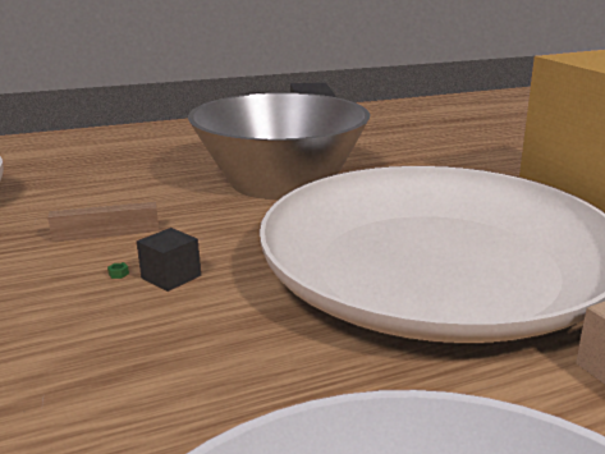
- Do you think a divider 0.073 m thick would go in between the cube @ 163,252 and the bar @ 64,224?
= no
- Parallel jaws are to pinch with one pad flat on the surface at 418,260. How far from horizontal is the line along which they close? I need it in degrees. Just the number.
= 90
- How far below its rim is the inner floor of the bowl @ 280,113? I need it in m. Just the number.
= 0.048
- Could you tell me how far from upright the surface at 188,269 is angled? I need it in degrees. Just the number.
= 0
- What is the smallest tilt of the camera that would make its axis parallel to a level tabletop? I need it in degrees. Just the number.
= 24
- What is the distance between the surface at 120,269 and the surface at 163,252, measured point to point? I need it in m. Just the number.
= 0.036
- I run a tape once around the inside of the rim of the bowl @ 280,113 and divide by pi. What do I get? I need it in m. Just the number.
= 0.122
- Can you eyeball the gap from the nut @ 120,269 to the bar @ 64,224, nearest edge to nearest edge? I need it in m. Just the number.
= 0.047
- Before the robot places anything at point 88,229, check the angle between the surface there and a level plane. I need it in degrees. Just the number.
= 90
